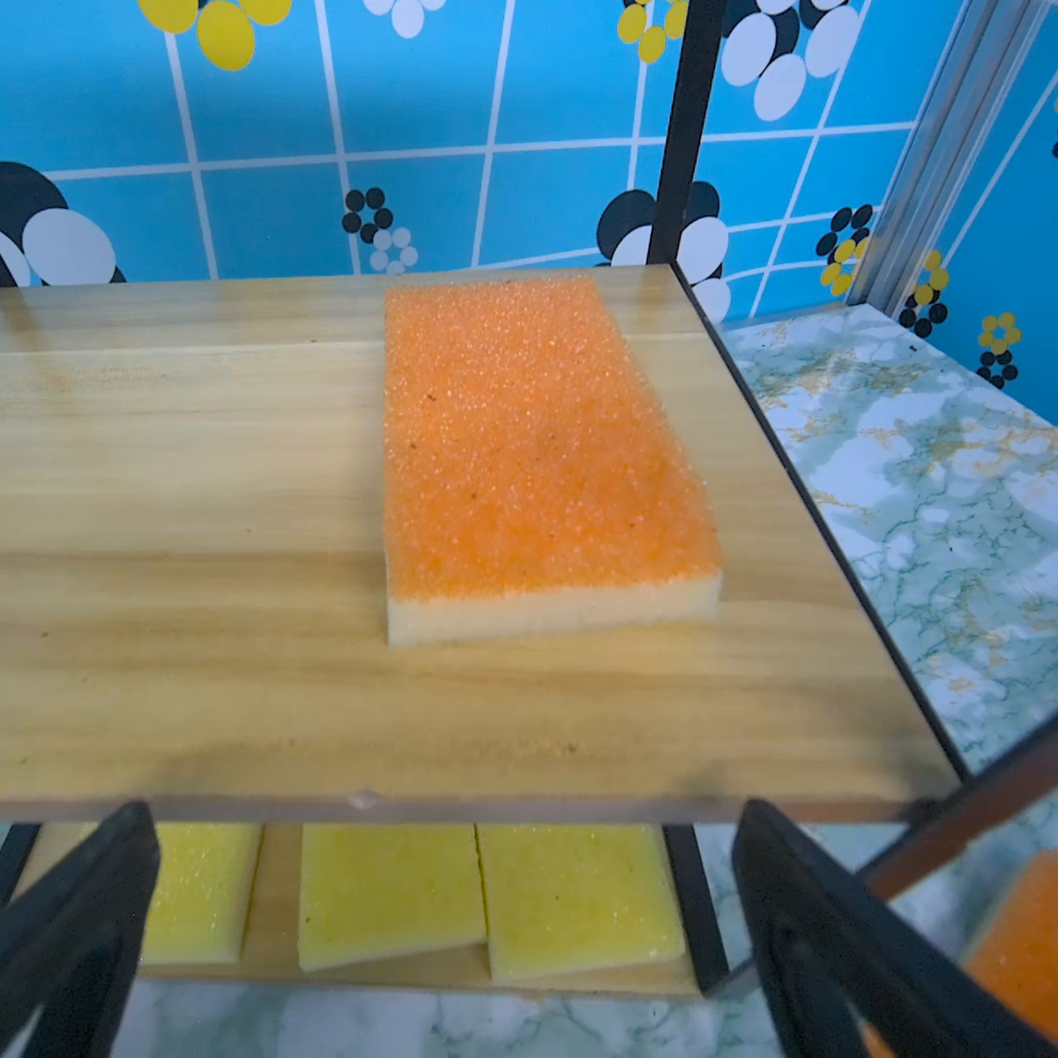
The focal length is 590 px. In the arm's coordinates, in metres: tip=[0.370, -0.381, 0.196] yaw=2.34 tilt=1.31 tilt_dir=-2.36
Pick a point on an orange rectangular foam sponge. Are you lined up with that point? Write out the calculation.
Orange rectangular foam sponge: at (547, 501)
Spot straight below the gripper: (439, 852)
Error right in the picture ≈ 0.025 m
Error up in the picture ≈ 0.057 m
Picture right, in the arm's axes = (cos(yaw), sin(yaw)) = (cos(2.34), sin(2.34)) = (-0.696, 0.718)
Picture up, in the arm's axes = (-sin(yaw), cos(yaw)) = (-0.718, -0.696)
Move = error right × picture right + error up × picture up = 0.025 × (-0.696, 0.718) + 0.057 × (-0.718, -0.696) = (-0.058, -0.022) m
Target = tip + move = (0.370, -0.381) + (-0.058, -0.022) = (0.312, -0.403) m
Length of the move = √((-0.058)² + (-0.022)²) = 0.062 m
Lined up (within 0.02 m)? 0.062 ≥ 0.02, so no
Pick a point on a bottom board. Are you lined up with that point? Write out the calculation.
Bottom board: at (459, 972)
Spot straight below the gripper: (439, 852)
Error right in the picture ≈ 0.003 m
Error up in the picture ≈ 0.018 m, ignoring height (the point only appears below the landing spot because of the viewpoint)
Picture right, in the arm's axes = (cos(yaw), sin(yaw)) = (cos(2.34), sin(2.34)) = (-0.696, 0.718)
Picture up, in the arm's axes = (-sin(yaw), cos(yaw)) = (-0.718, -0.696)
Move = error right × picture right + error up × picture up = 0.003 × (-0.696, 0.718) + 0.018 × (-0.718, -0.696) = (-0.015, -0.010) m
Target = tip + move = (0.370, -0.381) + (-0.015, -0.010) = (0.355, -0.391) m
Length of the move = √((-0.015)² + (-0.010)²) = 0.018 m
Lined up (within 0.02 m)? 0.018 < 0.02, so yes
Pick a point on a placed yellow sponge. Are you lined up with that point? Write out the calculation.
Placed yellow sponge: at (583, 909)
Spot straight below the gripper: (439, 852)
Error right in the picture ≈ 0.048 m
Error up in the picture ≈ 0.030 m, ignoring height (the point only appears below the landing spot because of the viewpoint)
Picture right, in the arm's axes = (cos(yaw), sin(yaw)) = (cos(2.34), sin(2.34)) = (-0.696, 0.718)
Picture up, in the arm's axes = (-sin(yaw), cos(yaw)) = (-0.718, -0.696)
Move = error right × picture right + error up × picture up = 0.048 × (-0.696, 0.718) + 0.030 × (-0.718, -0.696) = (-0.055, 0.014) m
Target = tip + move = (0.370, -0.381) + (-0.055, 0.014) = (0.315, -0.367) m
Length of the move = √((-0.055)² + 0.014²) = 0.057 m
Lined up (within 0.02 m)? 0.057 ≥ 0.02, so no
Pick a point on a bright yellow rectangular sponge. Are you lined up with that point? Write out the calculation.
Bright yellow rectangular sponge: at (389, 883)
Spot straight below the gripper: (439, 852)
Error right in the picture ≈ -0.023 m
Error up in the picture ≈ 0.039 m, ignoring height (the point only appears below the landing spot because of the viewpoint)
Picture right, in the arm's axes = (cos(yaw), sin(yaw)) = (cos(2.34), sin(2.34)) = (-0.696, 0.718)
Picture up, in the arm's axes = (-sin(yaw), cos(yaw)) = (-0.718, -0.696)
Move = error right × picture right + error up × picture up = -0.023 × (-0.696, 0.718) + 0.039 × (-0.718, -0.696) = (-0.012, -0.044) m
Target = tip + move = (0.370, -0.381) + (-0.012, -0.044) = (0.358, -0.425) m
Length of the move = √((-0.012)² + (-0.044)²) = 0.046 m
Lined up (within 0.02 m)? 0.046 ≥ 0.02, so no
